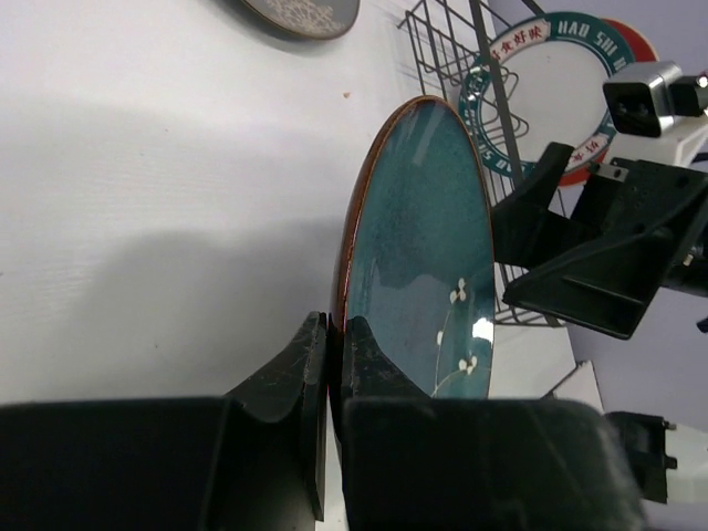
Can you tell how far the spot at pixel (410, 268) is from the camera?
0.212 m
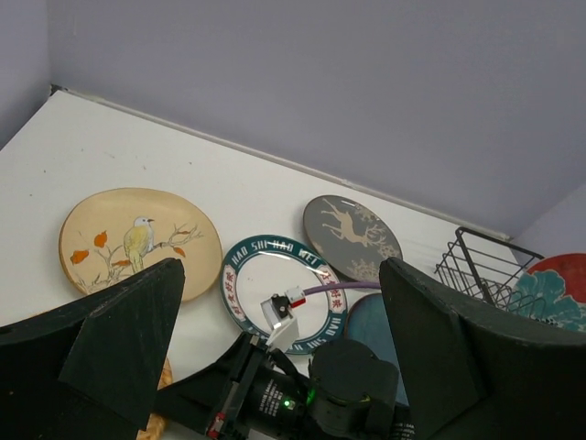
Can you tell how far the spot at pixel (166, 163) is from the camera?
0.615 m
